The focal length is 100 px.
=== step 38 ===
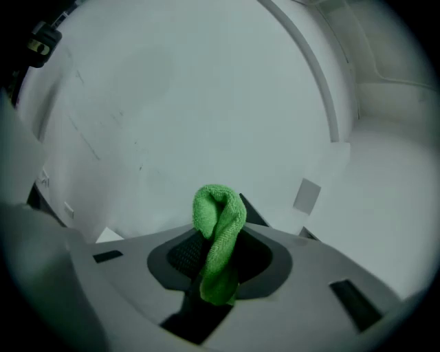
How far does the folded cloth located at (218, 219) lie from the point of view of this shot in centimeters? 8.5 cm.
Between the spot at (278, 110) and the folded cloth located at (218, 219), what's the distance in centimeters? 55.3 cm.
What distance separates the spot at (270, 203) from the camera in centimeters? 60.2 cm.
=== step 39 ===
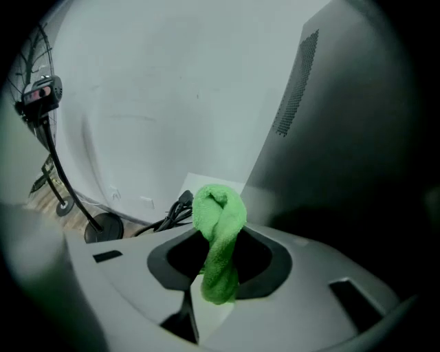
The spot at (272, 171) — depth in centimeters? 15.7 cm.
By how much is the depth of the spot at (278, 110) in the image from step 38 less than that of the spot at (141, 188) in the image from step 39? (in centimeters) 11.2 cm.
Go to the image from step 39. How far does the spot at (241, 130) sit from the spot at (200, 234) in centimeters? 39.7 cm.
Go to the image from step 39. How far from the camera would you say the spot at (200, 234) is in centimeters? 8.6 cm.
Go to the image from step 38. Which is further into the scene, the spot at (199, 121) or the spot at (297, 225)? The spot at (297, 225).
